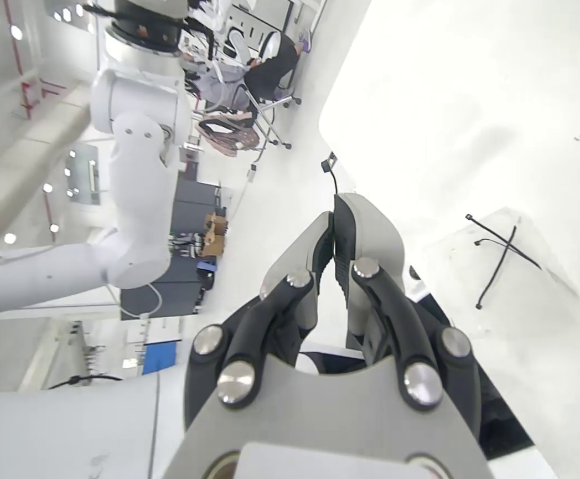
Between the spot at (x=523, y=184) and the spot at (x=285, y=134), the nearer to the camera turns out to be the spot at (x=523, y=184).
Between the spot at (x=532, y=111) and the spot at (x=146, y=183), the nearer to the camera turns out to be the spot at (x=532, y=111).
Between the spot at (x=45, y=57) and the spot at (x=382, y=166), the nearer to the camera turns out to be the spot at (x=382, y=166).
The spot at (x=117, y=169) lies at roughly 0.36 m from the camera.
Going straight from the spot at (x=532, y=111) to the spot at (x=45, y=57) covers 7.44 m.
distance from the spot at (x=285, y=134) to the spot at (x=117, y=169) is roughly 2.60 m
